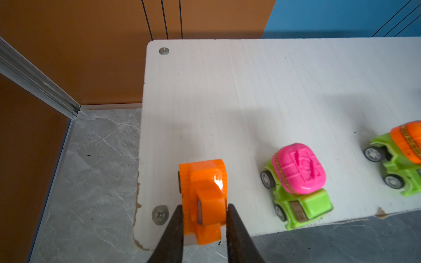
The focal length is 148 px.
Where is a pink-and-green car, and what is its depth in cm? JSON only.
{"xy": [298, 182], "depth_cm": 9.0}
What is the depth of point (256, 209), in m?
0.114
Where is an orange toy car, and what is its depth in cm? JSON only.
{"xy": [205, 198], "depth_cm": 7.3}
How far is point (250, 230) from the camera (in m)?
0.108
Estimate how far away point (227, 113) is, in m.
0.145
